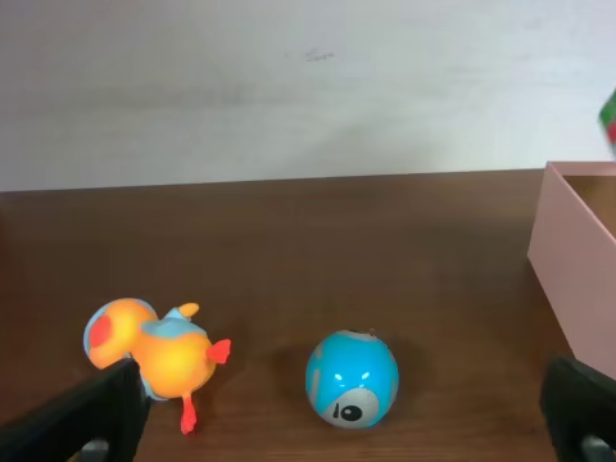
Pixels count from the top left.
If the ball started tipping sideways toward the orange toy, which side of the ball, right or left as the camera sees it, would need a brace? left
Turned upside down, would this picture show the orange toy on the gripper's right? yes
